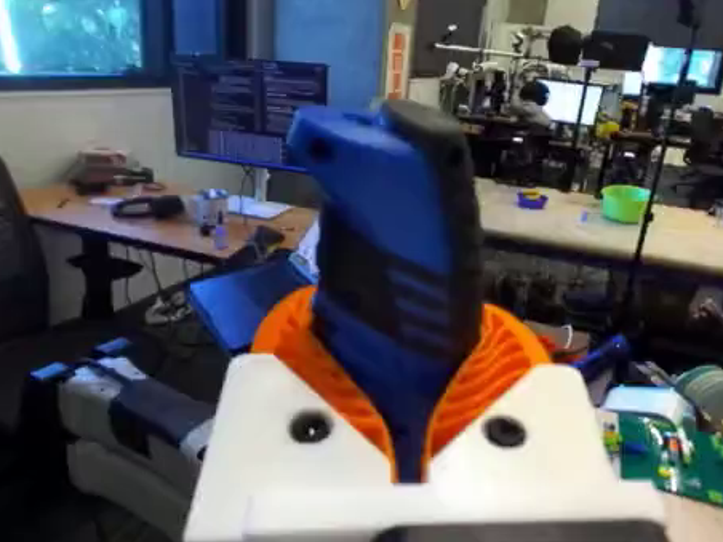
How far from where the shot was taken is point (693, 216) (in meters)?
2.60

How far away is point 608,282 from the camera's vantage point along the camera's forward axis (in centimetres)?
289.6

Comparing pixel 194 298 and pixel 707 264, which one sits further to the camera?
pixel 707 264

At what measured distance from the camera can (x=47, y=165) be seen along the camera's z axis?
241.7 centimetres

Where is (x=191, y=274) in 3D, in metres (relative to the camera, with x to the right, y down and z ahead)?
(-0.921, 0.016, 3.225)

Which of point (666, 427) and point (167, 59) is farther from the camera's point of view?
point (167, 59)

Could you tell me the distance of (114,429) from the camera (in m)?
0.52

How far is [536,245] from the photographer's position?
215.2 cm

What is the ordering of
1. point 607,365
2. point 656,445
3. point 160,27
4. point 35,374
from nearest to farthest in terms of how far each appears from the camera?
point 35,374, point 656,445, point 607,365, point 160,27

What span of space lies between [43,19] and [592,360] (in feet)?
8.17

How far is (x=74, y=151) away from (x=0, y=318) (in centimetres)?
92.7

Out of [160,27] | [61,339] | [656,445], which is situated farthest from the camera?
[160,27]

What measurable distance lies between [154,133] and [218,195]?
47.82 inches

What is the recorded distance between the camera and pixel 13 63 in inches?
91.87

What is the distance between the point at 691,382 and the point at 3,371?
175.0 cm

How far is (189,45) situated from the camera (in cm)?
308.9

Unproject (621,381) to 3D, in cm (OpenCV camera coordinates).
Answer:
(50.1, 21.3, 110.8)

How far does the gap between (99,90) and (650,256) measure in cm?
236.3

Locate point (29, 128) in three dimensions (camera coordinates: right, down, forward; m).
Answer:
(-1.287, -0.555, 2.329)

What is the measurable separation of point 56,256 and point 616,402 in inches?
89.30

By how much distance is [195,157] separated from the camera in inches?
87.00

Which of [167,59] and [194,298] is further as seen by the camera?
[167,59]

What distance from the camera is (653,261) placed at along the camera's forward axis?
201.9 cm
